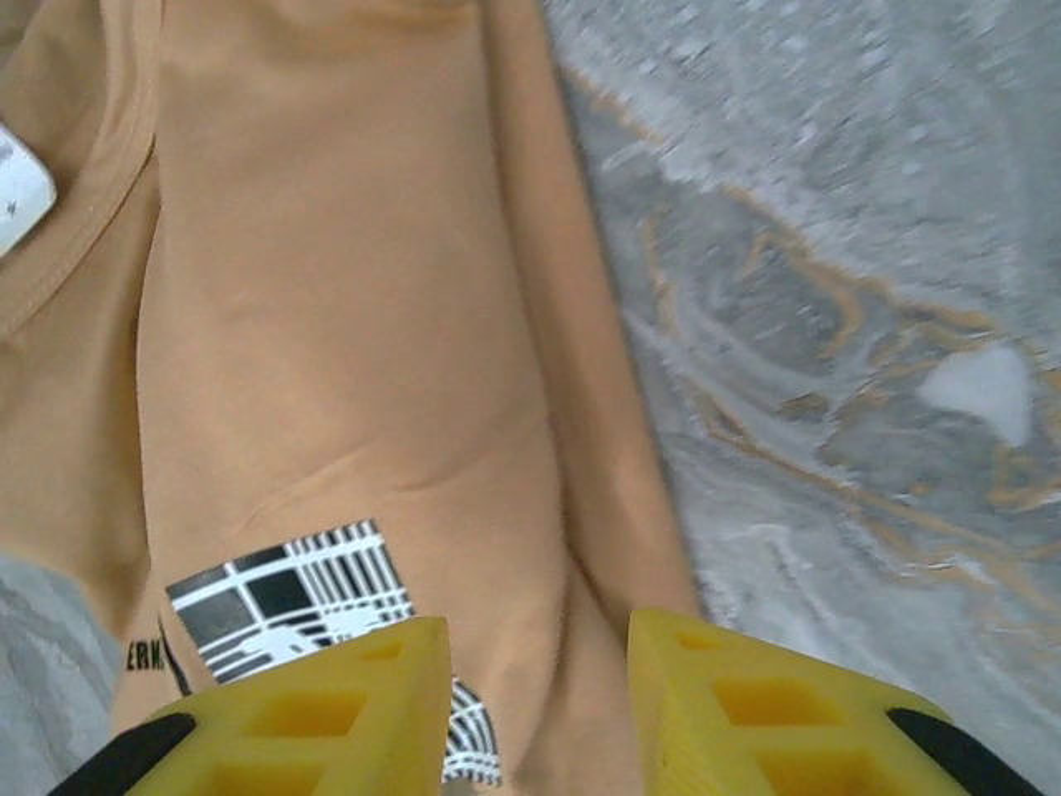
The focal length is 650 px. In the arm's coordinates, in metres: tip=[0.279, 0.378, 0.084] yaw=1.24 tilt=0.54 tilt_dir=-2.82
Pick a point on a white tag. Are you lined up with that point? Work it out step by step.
White tag: pixel (27, 189)
Going straight down, the gripper lands at: (625, 545)
Gap right in the picture: about -0.144 m
Gap up in the picture: about 0.089 m
Picture right, in the arm's axes = (cos(yaw), sin(yaw)) = (cos(1.24), sin(1.24)) = (0.325, 0.946)
Picture up, in the arm's axes = (-sin(yaw), cos(yaw)) = (-0.946, 0.325)
Move = gap right * picture right + gap up * picture up = -0.144 * (0.325, 0.946) + 0.089 * (-0.946, 0.325) = (-0.131, -0.107) m
Target = tip + move = (0.279, 0.378) + (-0.131, -0.107) = (0.148, 0.271) m
Distance to move = sqrt((-0.131)^2 + (-0.107)^2) = 0.169 m
Lined up (within 0.02 m)? 0.169 >= 0.02, so no
